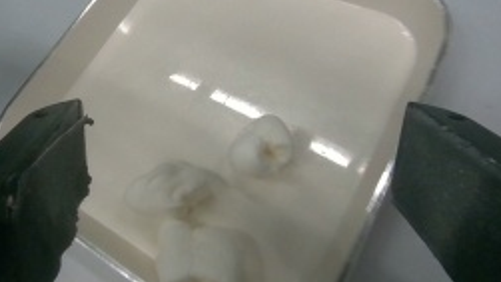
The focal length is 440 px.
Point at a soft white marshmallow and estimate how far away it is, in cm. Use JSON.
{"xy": [260, 151], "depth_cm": 15.8}
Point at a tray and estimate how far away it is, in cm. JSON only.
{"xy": [236, 29], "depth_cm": 20.1}
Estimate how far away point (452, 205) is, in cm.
7.8
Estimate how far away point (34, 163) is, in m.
0.072
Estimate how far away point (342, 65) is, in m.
0.178
